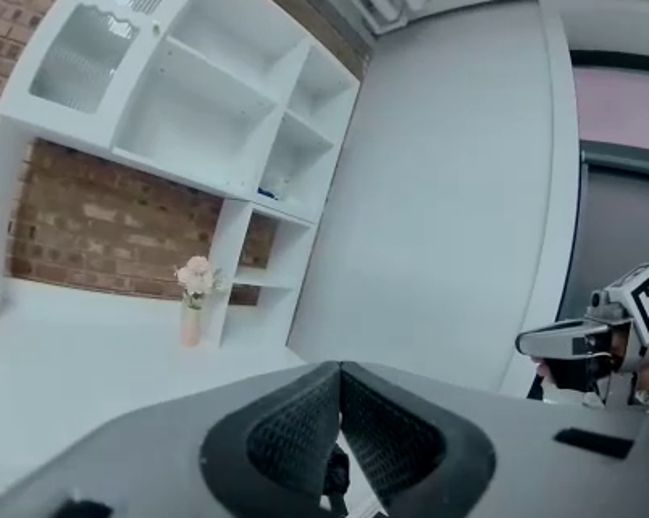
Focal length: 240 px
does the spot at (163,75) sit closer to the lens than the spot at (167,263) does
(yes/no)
yes
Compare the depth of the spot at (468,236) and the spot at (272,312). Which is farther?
I'd go with the spot at (272,312).
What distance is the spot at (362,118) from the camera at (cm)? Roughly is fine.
Approximately 127 centimetres.
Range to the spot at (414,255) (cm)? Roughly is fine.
Around 98 centimetres.
